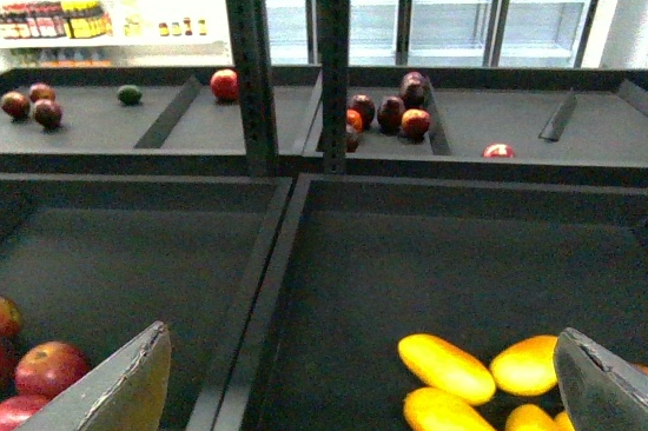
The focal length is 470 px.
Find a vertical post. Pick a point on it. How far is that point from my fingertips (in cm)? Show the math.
Where the fingertips would meet: pixel (359, 343), depth ~ 10.0 cm
Vertical post: pixel (246, 55), depth ~ 76.8 cm
Forward = object depth - fingertip depth = 76.8 - 10.0 = 66.8 cm
Right of the fingertips ~ -13.3 cm
Down from the fingertips ~ -32.1 cm
Distance = sqrt(forward**2 + right**2 + down**2) = sqrt(66.8**2 + (-13.3)**2 + (-32.1)**2) = 75.3 cm
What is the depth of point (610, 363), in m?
0.085
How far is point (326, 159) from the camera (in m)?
0.874
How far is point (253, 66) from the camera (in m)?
0.773
